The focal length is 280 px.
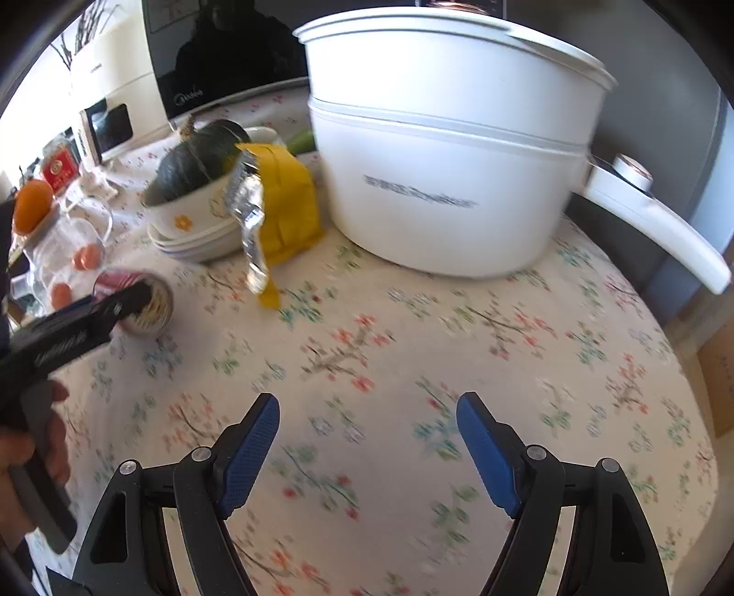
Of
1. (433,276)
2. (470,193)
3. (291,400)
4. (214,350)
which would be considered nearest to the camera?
(470,193)

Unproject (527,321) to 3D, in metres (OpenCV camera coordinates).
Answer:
(0.115, -0.001, 0.181)

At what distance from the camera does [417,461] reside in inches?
5.26

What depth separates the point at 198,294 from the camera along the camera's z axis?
0.687ft

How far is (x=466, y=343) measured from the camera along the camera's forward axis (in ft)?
0.570

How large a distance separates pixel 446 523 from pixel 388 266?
17.8 cm

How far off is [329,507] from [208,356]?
12.9 cm

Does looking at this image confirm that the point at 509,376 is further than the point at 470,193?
Yes

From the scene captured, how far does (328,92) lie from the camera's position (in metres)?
0.125

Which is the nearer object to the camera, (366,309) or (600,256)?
(366,309)

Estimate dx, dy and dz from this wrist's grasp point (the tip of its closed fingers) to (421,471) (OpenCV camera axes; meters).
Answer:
(0.026, 0.041, 0.001)

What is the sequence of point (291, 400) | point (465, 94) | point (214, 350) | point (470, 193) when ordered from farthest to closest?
point (214, 350)
point (291, 400)
point (470, 193)
point (465, 94)

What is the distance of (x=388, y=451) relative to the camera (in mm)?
138

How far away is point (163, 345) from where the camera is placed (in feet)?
0.597

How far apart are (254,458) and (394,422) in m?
0.084

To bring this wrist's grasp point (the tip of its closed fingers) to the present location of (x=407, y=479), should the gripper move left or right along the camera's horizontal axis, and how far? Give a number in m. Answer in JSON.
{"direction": "right", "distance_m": 0.019}

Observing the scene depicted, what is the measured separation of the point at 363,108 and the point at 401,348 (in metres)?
0.142

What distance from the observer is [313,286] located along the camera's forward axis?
0.204m

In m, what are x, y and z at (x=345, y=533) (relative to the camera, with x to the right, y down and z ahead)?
(-0.012, 0.106, 0.113)

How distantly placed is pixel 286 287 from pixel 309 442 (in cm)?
11.5

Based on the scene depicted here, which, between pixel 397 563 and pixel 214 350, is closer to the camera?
pixel 397 563

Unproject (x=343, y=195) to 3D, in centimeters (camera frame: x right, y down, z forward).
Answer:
(-1.7, -8.7, 18.0)

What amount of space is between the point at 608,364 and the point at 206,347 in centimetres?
30.0

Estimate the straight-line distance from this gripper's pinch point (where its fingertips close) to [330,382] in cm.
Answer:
4.1

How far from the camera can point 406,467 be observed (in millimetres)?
132

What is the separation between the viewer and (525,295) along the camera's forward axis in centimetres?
19.5

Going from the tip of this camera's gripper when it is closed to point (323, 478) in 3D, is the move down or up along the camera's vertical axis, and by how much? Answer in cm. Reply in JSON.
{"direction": "down", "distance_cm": 4.5}
